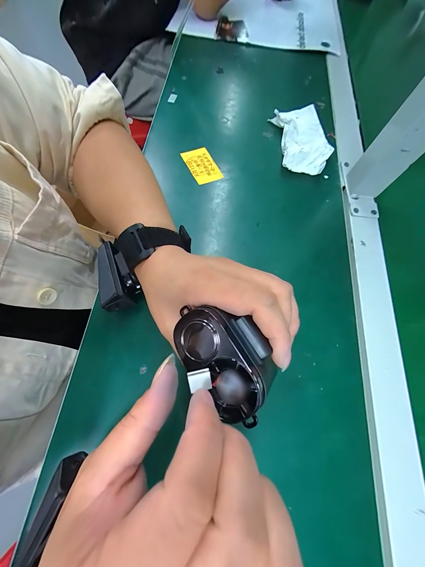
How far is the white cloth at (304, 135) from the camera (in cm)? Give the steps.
Edges: (292, 110), (314, 175)
True span ≈ 10.4 cm
Span in pixels = √((314 − 292)² + (175 − 110)²) = 69 px
Focal length ≈ 210 px
Distance from the camera = focal length × true span / span in pixels = 210 × 10.4 / 69 = 31.7 cm
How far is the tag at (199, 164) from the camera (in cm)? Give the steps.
Edges: (192, 150), (212, 182)
True span ≈ 5.5 cm
Span in pixels = √((212 − 192)² + (182 − 150)²) = 38 px
Distance from the camera = focal length × true span / span in pixels = 210 × 5.5 / 38 = 30.4 cm
